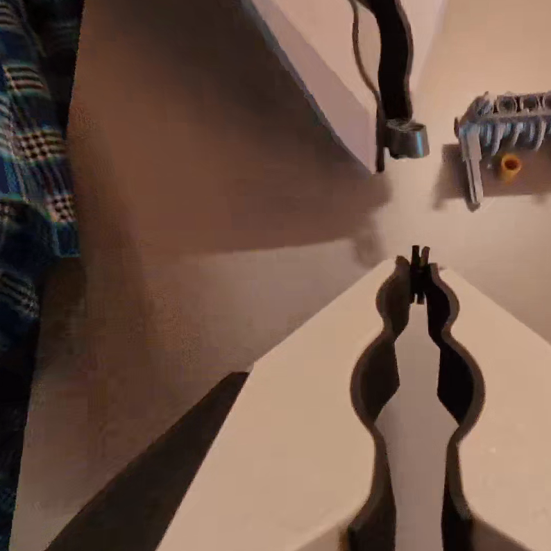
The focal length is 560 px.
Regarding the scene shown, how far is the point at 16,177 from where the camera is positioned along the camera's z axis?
153 mm

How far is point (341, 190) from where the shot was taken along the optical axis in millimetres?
200

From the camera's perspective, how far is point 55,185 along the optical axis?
0.628 feet

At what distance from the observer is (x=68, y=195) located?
0.637ft

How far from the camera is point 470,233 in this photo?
7.52 inches

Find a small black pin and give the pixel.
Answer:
(418, 257)

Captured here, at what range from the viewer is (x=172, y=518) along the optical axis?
0.074 m

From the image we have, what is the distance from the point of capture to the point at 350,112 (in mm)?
166

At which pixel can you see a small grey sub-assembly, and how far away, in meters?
[533,132], 0.187 meters

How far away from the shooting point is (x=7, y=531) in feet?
0.841
